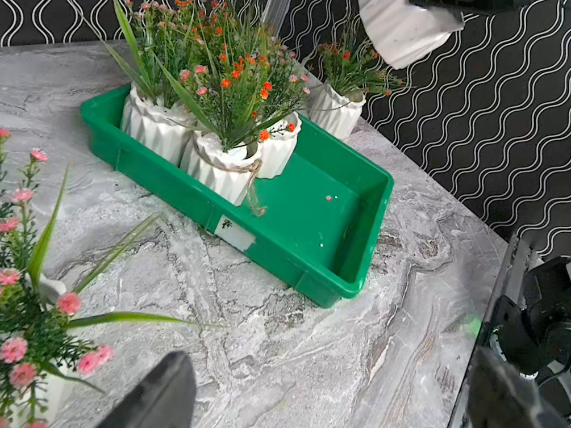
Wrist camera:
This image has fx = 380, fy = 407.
How much farther forward along the gripper's axis is the white sticker at (x=226, y=230) than the fingertips? Roughly is fine. Looks like 0.30 metres.
How far must I translate sideways so my jaws align with the white sticker at (x=226, y=230)? Roughly is fine. Should be 0.13 metres to the left.
How far laterally do the gripper fingers have to travel to be aligned with the green tray at (x=313, y=238)? Roughly is fine. 0.03 metres to the left, more or less.
How far in the gripper's pointing direction does the green tray at (x=313, y=238) lie beyond the fingertips? Roughly is fine. Still 0.37 metres.
